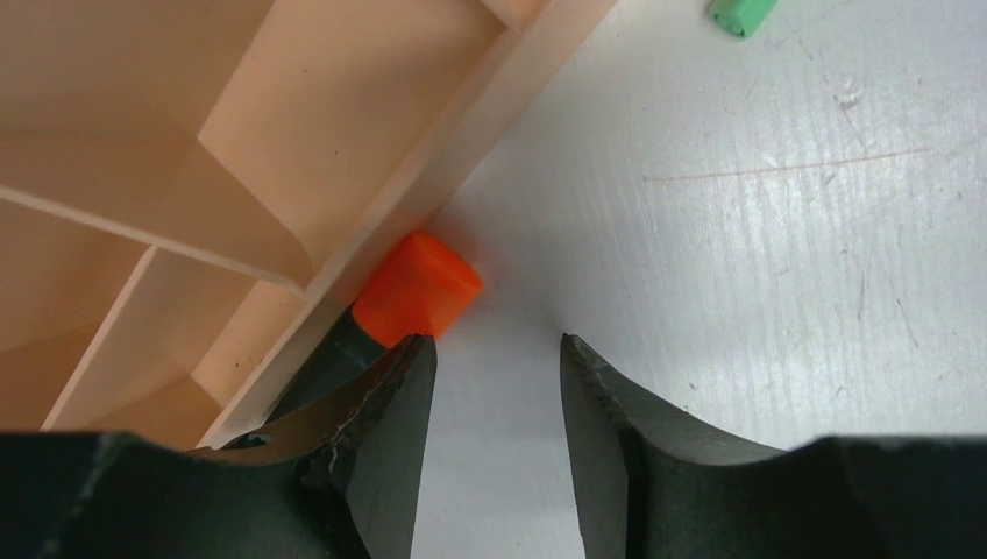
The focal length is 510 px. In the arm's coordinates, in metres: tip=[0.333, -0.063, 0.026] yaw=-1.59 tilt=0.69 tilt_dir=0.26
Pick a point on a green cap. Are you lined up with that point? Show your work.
Green cap: at (738, 26)
Going straight down, the gripper lands at: (504, 335)
Offset right in the image ≈ 0.059 m
Offset up in the image ≈ 0.084 m
Image right, in the arm's axes = (cos(yaw), sin(yaw)) = (cos(-1.59), sin(-1.59)) = (-0.019, -1.000)
Image up, in the arm's axes = (-sin(yaw), cos(yaw)) = (1.000, -0.019)
Move = offset right * image right + offset up * image up = 0.059 * (-0.019, -1.000) + 0.084 * (1.000, -0.019) = (0.083, -0.061) m
New position = tip + move = (0.333, -0.063) + (0.083, -0.061) = (0.416, -0.124) m
Length of the move = sqrt(0.083^2 + (-0.061)^2) = 0.103 m
Lined up (within 0.02 m)? 0.103 >= 0.02, so no
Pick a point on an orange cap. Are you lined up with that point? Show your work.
Orange cap: at (423, 288)
Going straight down, the gripper lands at: (504, 335)
Offset right in the image ≈ -0.018 m
Offset up in the image ≈ 0.018 m
Image right, in the arm's axes = (cos(yaw), sin(yaw)) = (cos(-1.59), sin(-1.59)) = (-0.019, -1.000)
Image up, in the arm's axes = (-sin(yaw), cos(yaw)) = (1.000, -0.019)
Move = offset right * image right + offset up * image up = -0.018 * (-0.019, -1.000) + 0.018 * (1.000, -0.019) = (0.018, 0.018) m
New position = tip + move = (0.333, -0.063) + (0.018, 0.018) = (0.351, -0.045) m
Length of the move = sqrt(0.018^2 + 0.018^2) = 0.025 m
Lined up (within 0.02 m)? 0.025 >= 0.02, so no
